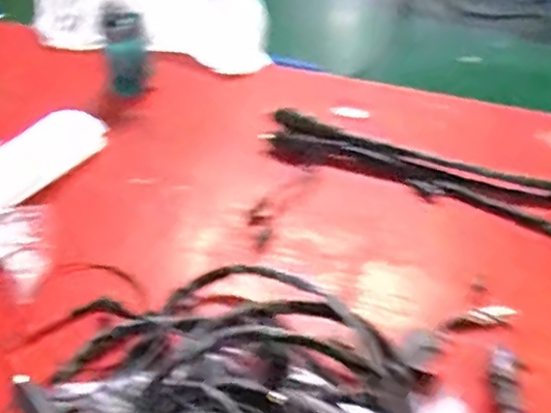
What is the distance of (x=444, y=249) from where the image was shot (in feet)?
3.198

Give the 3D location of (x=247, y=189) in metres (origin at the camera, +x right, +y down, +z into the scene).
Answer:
(-0.043, -0.025, 1.006)

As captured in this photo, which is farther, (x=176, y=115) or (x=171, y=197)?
(x=176, y=115)

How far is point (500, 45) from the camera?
249.1 centimetres

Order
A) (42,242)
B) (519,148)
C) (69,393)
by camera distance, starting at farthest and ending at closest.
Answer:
(519,148) > (42,242) > (69,393)

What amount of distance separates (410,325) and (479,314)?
0.294ft

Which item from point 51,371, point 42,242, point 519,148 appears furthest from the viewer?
point 519,148

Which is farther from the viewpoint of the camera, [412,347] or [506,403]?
[412,347]

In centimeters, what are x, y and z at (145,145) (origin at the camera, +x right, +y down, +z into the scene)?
(-20.7, -9.7, 104.6)

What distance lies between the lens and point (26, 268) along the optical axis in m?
0.901

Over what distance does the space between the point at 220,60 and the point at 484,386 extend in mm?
776

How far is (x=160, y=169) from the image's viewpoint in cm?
102.1

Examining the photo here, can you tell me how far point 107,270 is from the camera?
903mm

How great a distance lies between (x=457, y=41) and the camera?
2504 mm

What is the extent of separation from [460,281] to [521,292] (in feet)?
0.258

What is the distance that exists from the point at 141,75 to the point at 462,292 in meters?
0.621

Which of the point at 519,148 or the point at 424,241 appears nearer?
the point at 424,241

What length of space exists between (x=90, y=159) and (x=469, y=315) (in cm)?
58.5

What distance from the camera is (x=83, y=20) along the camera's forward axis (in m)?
1.215

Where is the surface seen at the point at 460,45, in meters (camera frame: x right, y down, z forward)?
(0.677, -0.598, 2.514)

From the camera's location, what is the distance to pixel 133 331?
0.809m

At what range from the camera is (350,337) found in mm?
816

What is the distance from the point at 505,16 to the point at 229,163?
1793 mm
